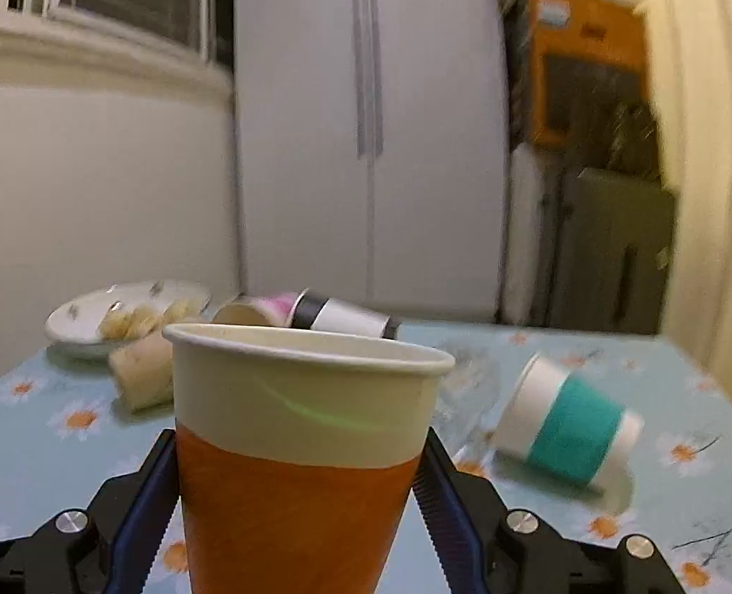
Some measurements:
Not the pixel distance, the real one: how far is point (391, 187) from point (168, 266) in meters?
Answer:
0.836 m.
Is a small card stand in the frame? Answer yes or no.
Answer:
No.
